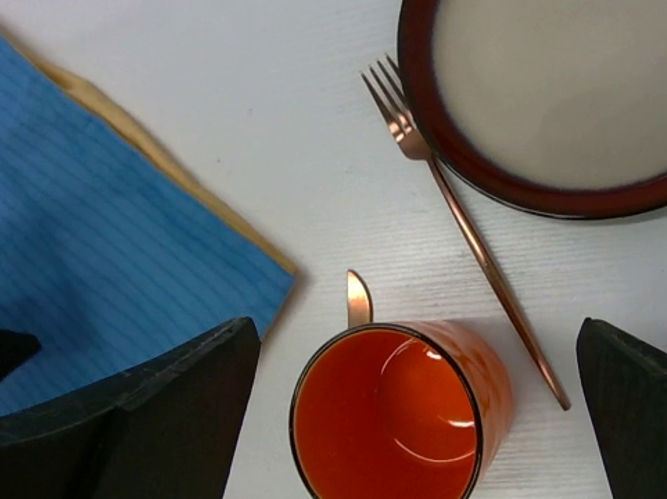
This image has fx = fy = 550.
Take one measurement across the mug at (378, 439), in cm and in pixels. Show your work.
Physical size ≈ 10.8 cm
Edges: (313, 497), (487, 344)
Size in the image = sqrt((487 - 313)^2 + (497 - 344)^2) = 232 px
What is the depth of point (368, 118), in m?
0.330
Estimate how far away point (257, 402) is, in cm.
34.3
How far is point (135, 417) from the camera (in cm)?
8.7
